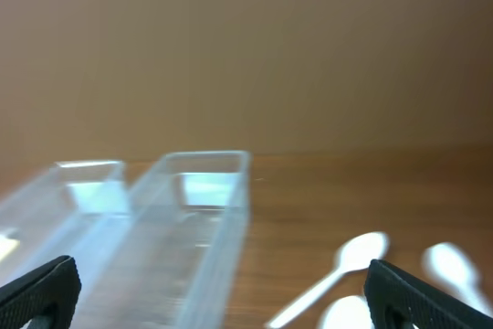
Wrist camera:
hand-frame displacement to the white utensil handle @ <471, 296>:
right 9 inches, then down 6 inches, then forward 5 inches
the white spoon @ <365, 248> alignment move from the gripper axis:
right 7 inches, then down 6 inches
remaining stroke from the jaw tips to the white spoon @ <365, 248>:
8 inches
